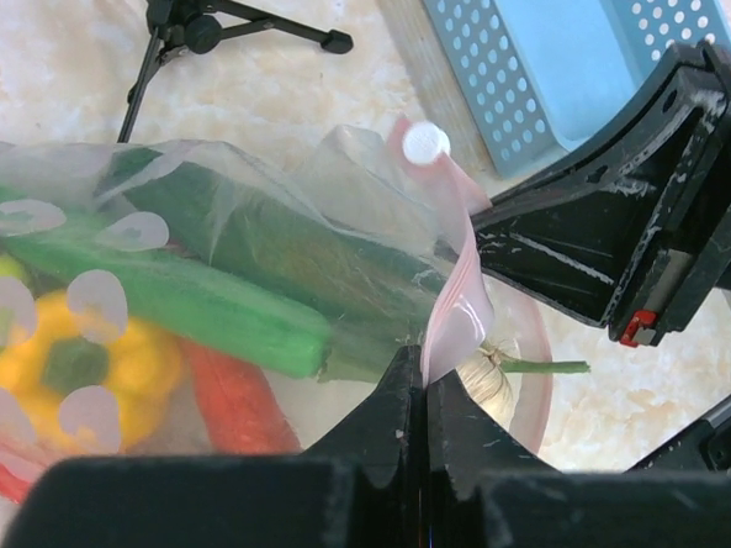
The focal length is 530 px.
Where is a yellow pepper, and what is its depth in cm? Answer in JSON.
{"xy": [49, 364], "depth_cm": 19.8}
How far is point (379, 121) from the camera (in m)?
0.384
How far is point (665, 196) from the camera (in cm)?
17.9
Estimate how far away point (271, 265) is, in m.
0.217
